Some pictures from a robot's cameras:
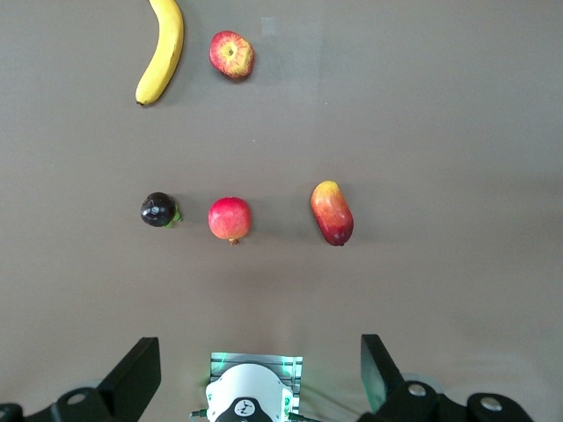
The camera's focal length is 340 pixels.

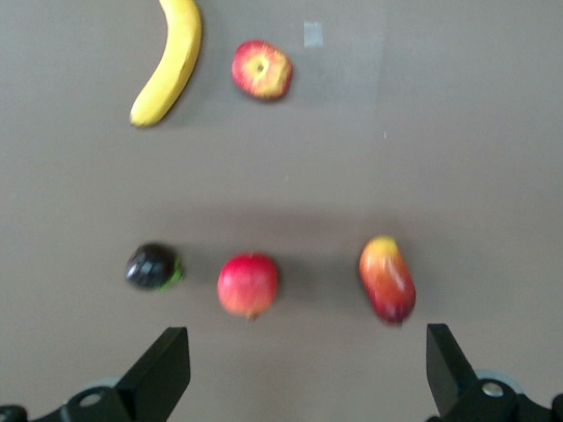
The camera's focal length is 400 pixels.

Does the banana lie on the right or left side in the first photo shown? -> left
